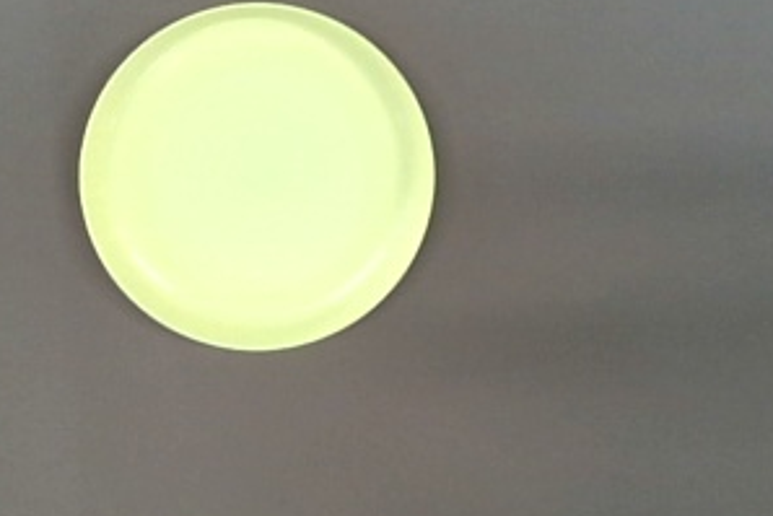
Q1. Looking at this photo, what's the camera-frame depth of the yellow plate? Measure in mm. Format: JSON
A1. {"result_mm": 537}

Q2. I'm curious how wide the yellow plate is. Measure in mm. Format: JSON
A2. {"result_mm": 185}

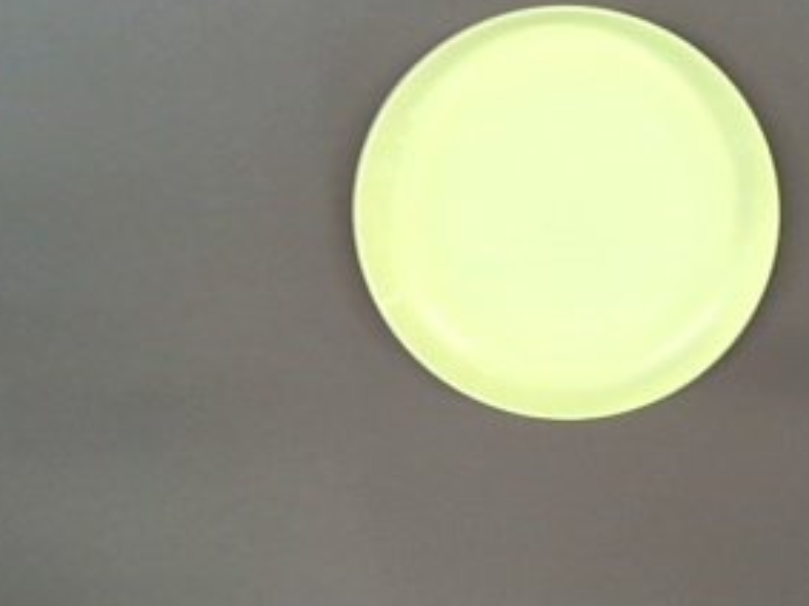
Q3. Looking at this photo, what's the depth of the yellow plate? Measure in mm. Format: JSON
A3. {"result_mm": 495}

